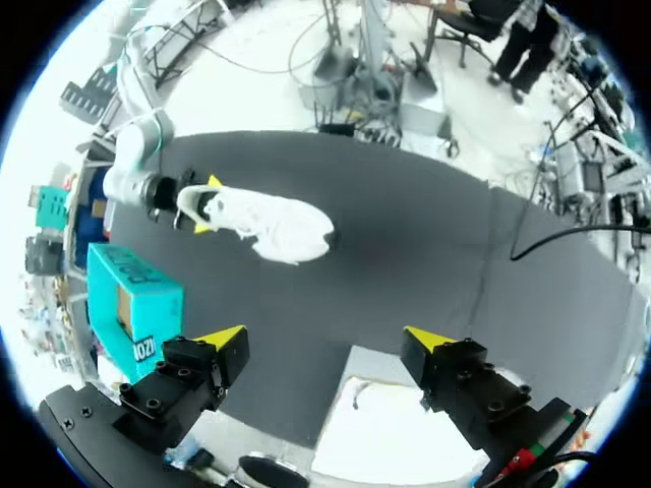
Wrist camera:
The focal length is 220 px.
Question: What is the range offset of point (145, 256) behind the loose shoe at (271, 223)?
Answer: The difference in camera distance, point (145, 256) minus the loose shoe at (271, 223), is 0.163 m.

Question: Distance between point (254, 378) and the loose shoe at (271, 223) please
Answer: Straight-line distance, point (254, 378) to the loose shoe at (271, 223): 0.339 m.

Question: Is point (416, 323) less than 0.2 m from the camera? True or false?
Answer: False

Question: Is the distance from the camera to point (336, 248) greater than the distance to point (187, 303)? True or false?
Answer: False

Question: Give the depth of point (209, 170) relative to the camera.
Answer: Along the camera's viewing axis, point (209, 170) is 0.442 m out.

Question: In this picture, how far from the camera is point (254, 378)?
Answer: The distance between the lens and point (254, 378) is 0.390 m.

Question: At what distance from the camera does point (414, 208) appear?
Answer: The scene depth at point (414, 208) is 0.353 m.

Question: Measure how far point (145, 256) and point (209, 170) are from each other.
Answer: The Euclidean distance from point (145, 256) to point (209, 170) measures 0.335 m.

